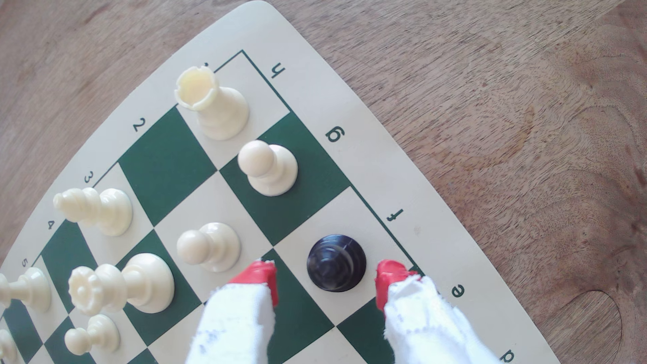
Give the depth of the bishop at x=337, y=263 relative to the camera. (Unit: millimetres) Tell me briefly. -> About 137mm.
Is pixel x=564, y=36 at a shallower depth than the rook at x=210, y=102? Answer yes or no. -> No
Q: distance between the rook at x=210, y=102 and the bishop at x=337, y=263? (Unit: millimetres) Tell me briefly. -> About 69mm apart.
depth from camera for pixel x=499, y=339
(Unit: millimetres) Tell me briefly. -> Roughly 143mm.
Checking: how far is pixel x=253, y=56 from my camera right now? (Unit: millimetres) Answer in a sentence. -> I'd estimate 166mm.
Measure how far pixel x=499, y=339 and pixel x=500, y=18 are from each other. (Unit: millimetres) Tell me briefly. -> Straight line: 140mm.
Estimate how far from the lens pixel x=170, y=216 is. (Unit: millimetres) Answer in a sentence. -> It's roughly 158mm from the lens.
